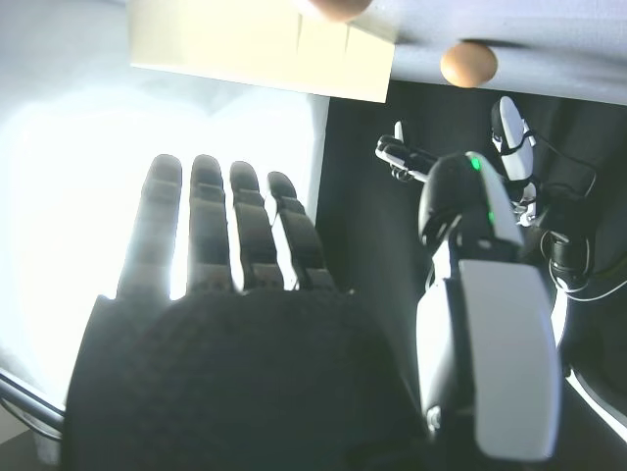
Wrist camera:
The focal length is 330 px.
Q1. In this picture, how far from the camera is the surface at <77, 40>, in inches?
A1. About 14.3 inches.

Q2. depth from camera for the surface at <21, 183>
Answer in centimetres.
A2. Close to 39.0 centimetres.

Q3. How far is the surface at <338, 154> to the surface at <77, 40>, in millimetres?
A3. They're about 538 millimetres apart.

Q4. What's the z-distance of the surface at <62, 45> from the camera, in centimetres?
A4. About 35.5 centimetres from the camera.

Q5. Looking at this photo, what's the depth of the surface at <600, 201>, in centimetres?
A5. Close to 63.8 centimetres.

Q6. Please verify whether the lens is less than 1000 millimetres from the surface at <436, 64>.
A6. Yes

